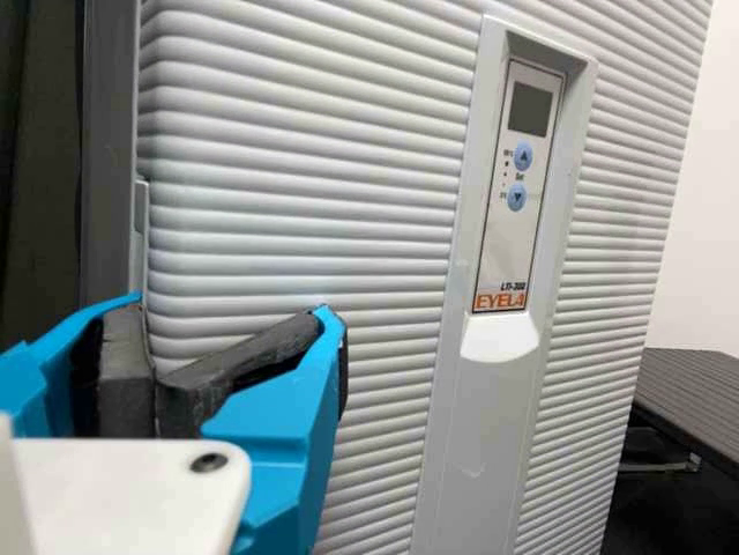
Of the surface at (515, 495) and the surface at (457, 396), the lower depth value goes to the surface at (457, 396).
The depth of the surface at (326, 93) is 178 millimeters.
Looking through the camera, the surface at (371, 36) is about 183 millimeters away.
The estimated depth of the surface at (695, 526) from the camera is 458 millimeters.
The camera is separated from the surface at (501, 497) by 270 millimeters.
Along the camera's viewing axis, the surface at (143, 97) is 164 millimeters out.
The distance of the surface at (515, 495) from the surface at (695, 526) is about 300 millimeters.
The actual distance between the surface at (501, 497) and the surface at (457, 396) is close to 74 millimeters.
